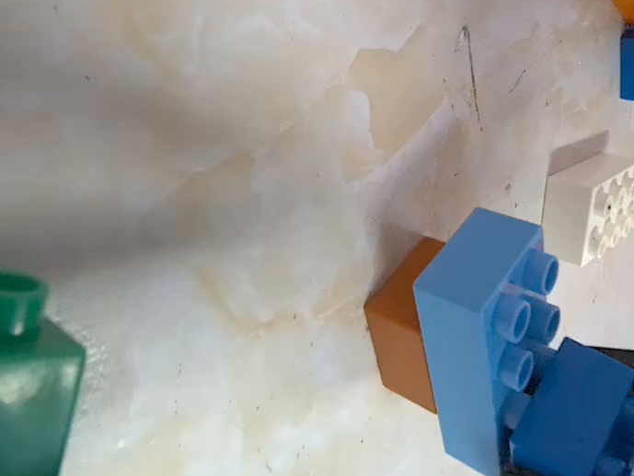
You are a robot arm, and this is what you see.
The real width of the blue brick near (491, 321) is roughly 32 millimeters.
The longest measurement of the blue brick near (491, 321) is around 60 millimeters.
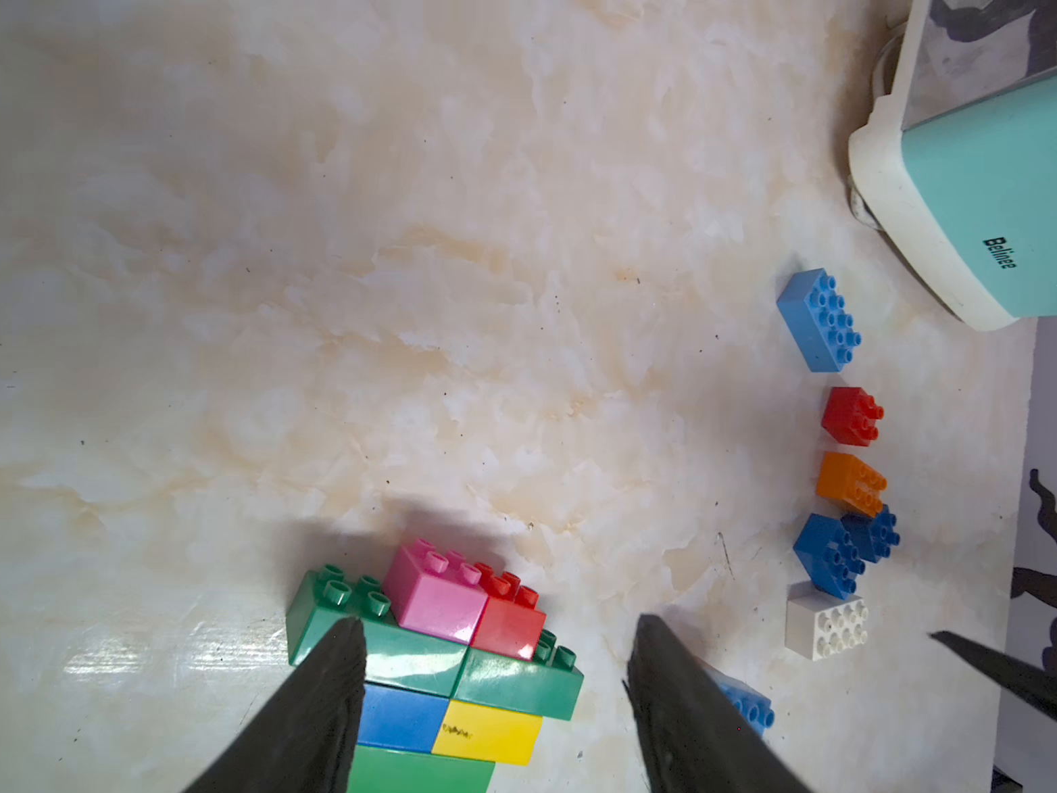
The longest measurement of the pink brick near (431, 584) is around 41 millimeters.
